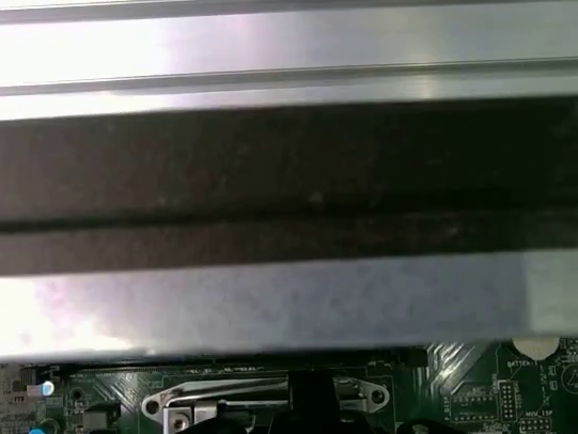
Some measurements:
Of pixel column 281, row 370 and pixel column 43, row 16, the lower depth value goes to pixel column 281, row 370.
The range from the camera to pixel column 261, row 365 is 17.6 centimeters.
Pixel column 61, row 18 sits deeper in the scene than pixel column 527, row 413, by 3.3 centimeters.
